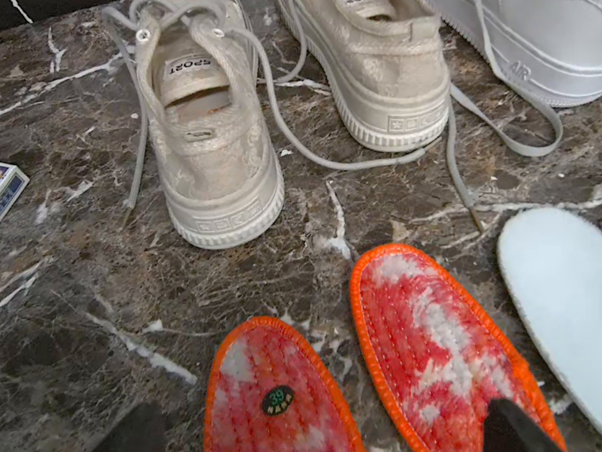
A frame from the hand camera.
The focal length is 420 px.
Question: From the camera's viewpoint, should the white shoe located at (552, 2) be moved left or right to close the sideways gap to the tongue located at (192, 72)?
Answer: left

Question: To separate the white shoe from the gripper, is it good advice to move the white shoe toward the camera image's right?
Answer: yes

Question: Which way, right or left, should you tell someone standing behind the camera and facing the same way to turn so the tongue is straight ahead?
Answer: left

